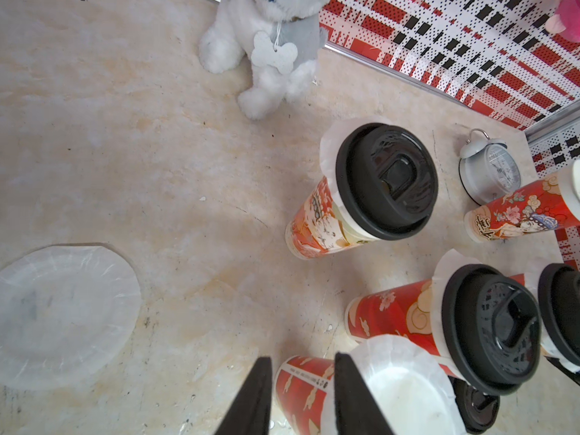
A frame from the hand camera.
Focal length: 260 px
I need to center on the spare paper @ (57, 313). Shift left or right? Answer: I'm going with left.
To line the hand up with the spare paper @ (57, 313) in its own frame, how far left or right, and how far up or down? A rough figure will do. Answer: Move 22 cm left and 9 cm down.
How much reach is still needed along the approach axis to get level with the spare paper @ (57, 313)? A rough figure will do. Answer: Around 11 cm forward.
